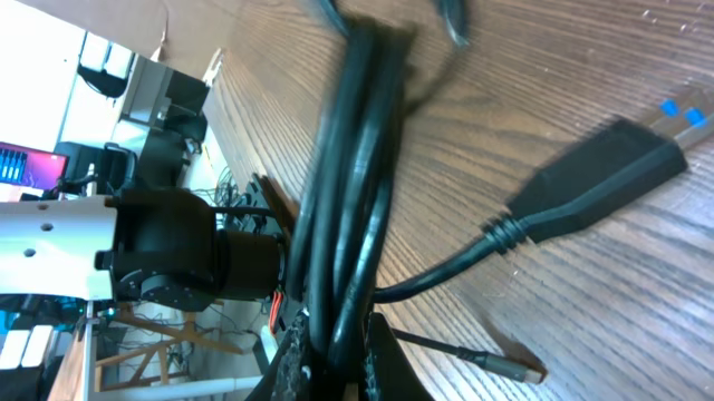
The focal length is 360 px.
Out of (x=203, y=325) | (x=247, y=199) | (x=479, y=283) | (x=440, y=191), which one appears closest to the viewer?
(x=479, y=283)

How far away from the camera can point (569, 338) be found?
18.5cm

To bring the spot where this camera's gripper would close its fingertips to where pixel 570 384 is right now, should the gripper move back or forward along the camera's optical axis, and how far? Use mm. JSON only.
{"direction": "forward", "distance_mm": 86}

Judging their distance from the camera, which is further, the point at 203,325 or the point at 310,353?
the point at 203,325

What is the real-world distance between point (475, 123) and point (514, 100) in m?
0.029

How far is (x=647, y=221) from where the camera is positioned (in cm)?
17.1

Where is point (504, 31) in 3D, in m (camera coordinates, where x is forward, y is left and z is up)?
(0.251, -0.106, 0.117)

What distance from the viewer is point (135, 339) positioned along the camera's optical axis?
7.955ft

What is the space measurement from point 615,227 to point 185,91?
389.7 centimetres

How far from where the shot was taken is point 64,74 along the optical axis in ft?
9.906

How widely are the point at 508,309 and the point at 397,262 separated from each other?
0.092m

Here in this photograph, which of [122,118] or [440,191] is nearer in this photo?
[440,191]

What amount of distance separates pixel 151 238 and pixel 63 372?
1.620 metres

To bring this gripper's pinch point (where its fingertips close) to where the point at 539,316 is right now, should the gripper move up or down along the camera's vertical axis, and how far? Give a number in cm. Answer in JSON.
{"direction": "down", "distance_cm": 3.0}

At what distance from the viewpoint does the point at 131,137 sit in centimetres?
346.2

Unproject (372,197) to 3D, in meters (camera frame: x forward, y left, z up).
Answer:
(0.075, -0.004, 0.000)

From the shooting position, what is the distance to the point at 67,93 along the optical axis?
308.3cm

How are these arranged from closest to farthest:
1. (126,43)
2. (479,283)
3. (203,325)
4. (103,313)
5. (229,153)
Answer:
(479,283)
(229,153)
(126,43)
(103,313)
(203,325)

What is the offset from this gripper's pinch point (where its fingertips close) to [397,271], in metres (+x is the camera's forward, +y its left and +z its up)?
(0.187, -0.034, -0.022)

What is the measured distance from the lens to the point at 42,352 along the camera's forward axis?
4.294 feet

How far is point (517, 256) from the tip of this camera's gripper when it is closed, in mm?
154

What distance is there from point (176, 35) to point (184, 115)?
322.1 centimetres

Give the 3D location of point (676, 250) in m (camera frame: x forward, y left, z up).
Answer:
(0.161, -0.145, -0.023)

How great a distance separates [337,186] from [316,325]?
30 millimetres

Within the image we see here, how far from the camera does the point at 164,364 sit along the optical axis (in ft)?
6.580

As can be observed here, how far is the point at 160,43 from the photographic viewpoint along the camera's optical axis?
2.267ft

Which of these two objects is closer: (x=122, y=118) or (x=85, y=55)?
(x=85, y=55)
